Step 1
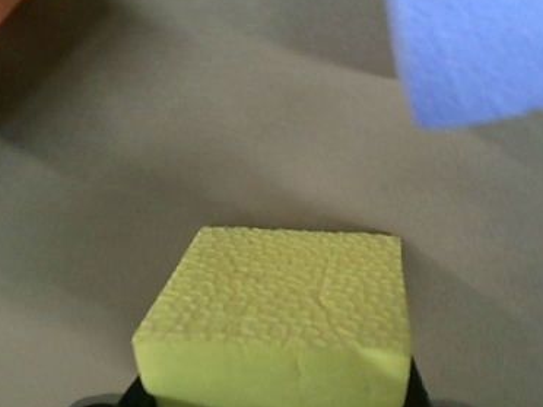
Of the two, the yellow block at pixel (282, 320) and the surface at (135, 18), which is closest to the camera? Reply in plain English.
The nearer to the camera, of the yellow block at pixel (282, 320) and the surface at (135, 18), is the yellow block at pixel (282, 320).
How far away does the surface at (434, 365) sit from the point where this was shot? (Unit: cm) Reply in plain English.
The surface at (434, 365) has a depth from the camera of 18.1 cm.
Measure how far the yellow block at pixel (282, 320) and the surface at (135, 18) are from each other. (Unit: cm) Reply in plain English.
The segment joining the yellow block at pixel (282, 320) and the surface at (135, 18) has a length of 9.2 cm.
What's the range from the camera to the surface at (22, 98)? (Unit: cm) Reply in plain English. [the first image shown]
The estimated depth of the surface at (22, 98) from the camera is 17.3 cm.
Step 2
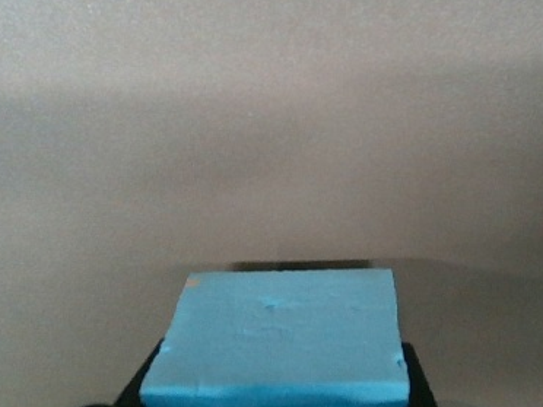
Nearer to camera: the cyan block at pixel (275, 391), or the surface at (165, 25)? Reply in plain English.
Of the cyan block at pixel (275, 391) and the surface at (165, 25), the shallower in depth is the cyan block at pixel (275, 391).
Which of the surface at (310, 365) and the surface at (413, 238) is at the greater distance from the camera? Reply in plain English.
Depth comparison of the surface at (310, 365) and the surface at (413, 238): the farther is the surface at (413, 238).
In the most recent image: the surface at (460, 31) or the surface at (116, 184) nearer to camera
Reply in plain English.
The nearer to the camera, of the surface at (460, 31) and the surface at (116, 184), is the surface at (460, 31).
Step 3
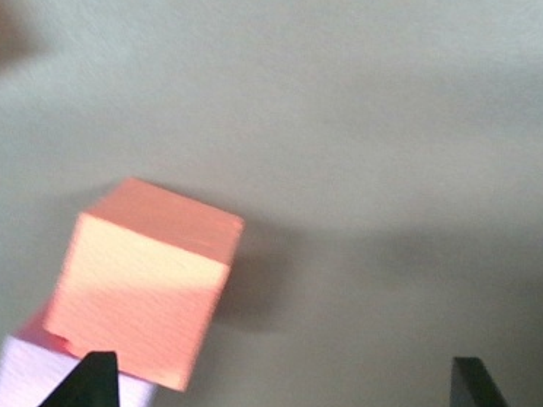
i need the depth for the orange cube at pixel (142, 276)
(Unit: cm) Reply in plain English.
The depth of the orange cube at pixel (142, 276) is 22.8 cm.
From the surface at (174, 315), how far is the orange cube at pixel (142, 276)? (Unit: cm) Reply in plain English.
The direct distance between the surface at (174, 315) and the orange cube at pixel (142, 276) works out to 2.0 cm.
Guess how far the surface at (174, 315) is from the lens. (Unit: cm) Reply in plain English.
Along the camera's viewing axis, the surface at (174, 315) is 23.2 cm out.
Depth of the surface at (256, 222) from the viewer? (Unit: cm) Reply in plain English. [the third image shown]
In camera coordinates, the surface at (256, 222) has a depth of 28.5 cm.
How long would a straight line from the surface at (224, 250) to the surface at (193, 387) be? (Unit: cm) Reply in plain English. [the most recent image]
A straight line from the surface at (224, 250) to the surface at (193, 387) would be 10.8 cm long.
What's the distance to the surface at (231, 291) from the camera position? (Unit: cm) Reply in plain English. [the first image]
The camera sees the surface at (231, 291) at a depth of 14.0 cm.
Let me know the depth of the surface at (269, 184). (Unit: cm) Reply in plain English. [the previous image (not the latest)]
From the lens, the surface at (269, 184) is about 18.2 cm away.
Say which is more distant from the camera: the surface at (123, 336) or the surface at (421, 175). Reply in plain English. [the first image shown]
Of the surface at (123, 336) and the surface at (421, 175), the more distant from the viewpoint is the surface at (123, 336).
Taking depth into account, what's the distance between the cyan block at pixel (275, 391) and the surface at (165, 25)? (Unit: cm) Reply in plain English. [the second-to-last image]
The distance separating the cyan block at pixel (275, 391) and the surface at (165, 25) is roughly 10.9 cm.
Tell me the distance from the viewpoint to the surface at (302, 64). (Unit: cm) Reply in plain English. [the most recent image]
The z-distance from the camera to the surface at (302, 64) is 26.3 cm.
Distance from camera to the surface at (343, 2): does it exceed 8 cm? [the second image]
yes
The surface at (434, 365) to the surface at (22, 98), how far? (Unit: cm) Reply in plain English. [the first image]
The surface at (434, 365) and the surface at (22, 98) sit about 15.1 cm from each other.
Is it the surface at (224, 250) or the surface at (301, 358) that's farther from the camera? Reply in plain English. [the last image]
Of the pair the surface at (224, 250) and the surface at (301, 358), the one farther out is the surface at (301, 358).
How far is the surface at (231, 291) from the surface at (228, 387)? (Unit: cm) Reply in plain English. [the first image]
The surface at (231, 291) and the surface at (228, 387) are 2.3 cm apart.
